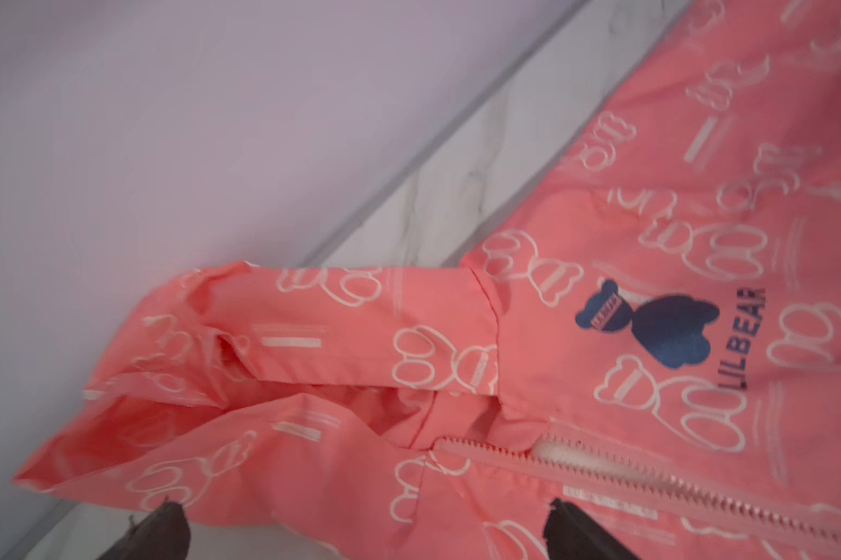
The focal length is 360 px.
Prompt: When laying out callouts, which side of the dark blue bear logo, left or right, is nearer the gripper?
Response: left

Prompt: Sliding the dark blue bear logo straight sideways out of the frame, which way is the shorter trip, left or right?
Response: right

